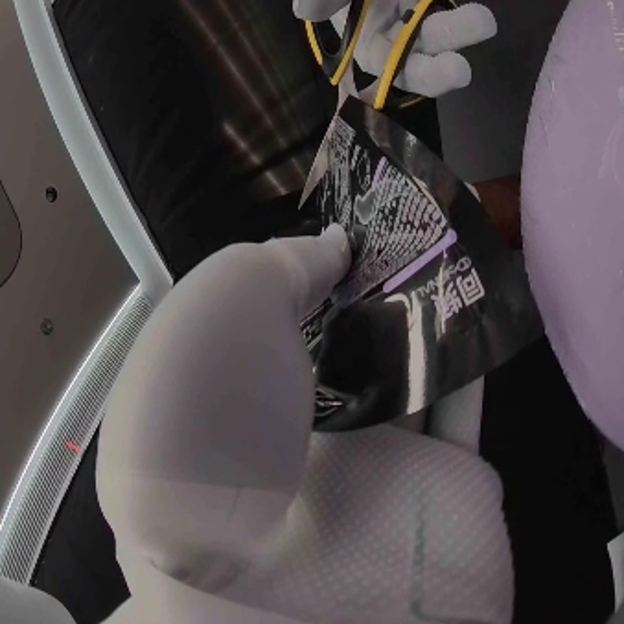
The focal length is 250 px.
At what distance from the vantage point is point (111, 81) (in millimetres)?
826

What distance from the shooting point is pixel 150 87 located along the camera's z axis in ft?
2.935

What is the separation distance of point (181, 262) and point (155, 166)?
1.778ft

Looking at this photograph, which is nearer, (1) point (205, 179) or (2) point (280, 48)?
(2) point (280, 48)

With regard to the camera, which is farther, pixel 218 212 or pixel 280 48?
pixel 218 212

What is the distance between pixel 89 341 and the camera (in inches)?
37.85

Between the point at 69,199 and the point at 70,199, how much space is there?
0.034 ft

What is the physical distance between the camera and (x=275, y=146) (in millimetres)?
1118

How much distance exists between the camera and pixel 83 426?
84.8 cm

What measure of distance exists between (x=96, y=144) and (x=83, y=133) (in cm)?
9.6

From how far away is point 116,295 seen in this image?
3.746ft

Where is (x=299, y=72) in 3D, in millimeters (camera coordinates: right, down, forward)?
(-39, -870, 926)

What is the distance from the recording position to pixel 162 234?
1.380m

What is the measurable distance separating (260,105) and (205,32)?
1.363ft

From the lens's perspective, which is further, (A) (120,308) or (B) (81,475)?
(A) (120,308)

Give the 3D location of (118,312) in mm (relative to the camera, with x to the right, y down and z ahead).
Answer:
(-1091, 21, 1147)

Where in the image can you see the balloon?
(621, 210)

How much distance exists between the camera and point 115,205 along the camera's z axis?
109.7 centimetres
